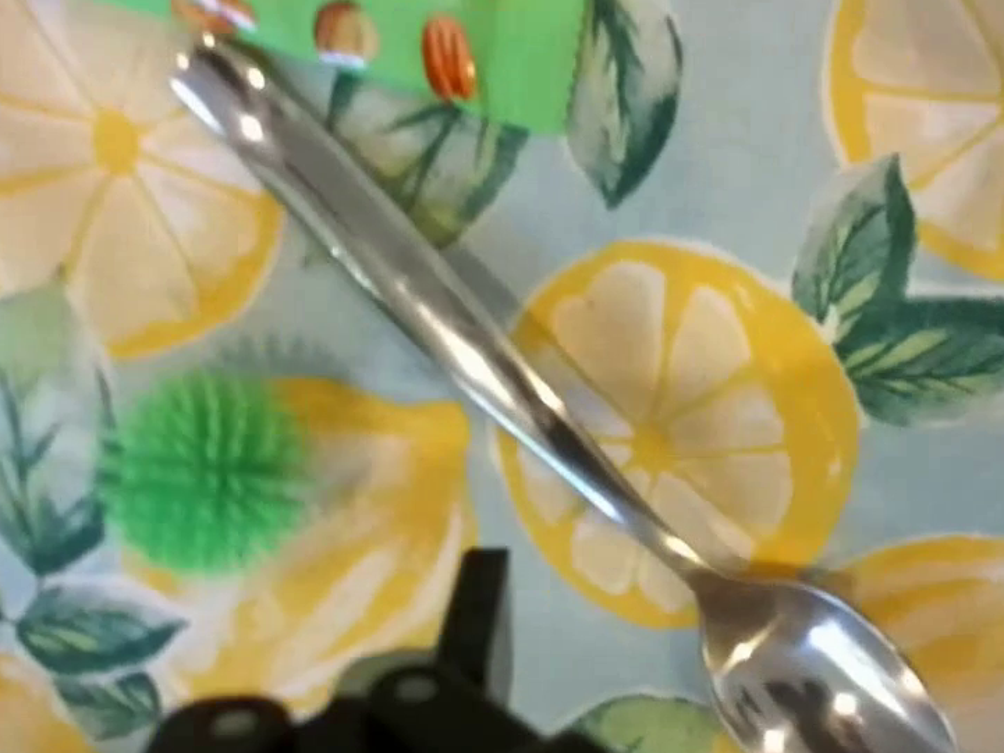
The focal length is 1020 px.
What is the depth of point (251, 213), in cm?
19.7
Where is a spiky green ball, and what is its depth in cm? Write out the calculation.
Location: (202, 471)
Edge pixels: (100, 473), (308, 473)
Apparent size = 308 - 100 = 208 px
True size ≈ 4.2 cm
Distance = focal length × true size / apparent size = 1020 × 4.2 / 208 = 20.6 cm
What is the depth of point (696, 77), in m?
0.191
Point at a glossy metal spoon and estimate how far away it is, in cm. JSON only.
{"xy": [570, 447], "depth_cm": 20.6}
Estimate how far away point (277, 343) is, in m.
0.204
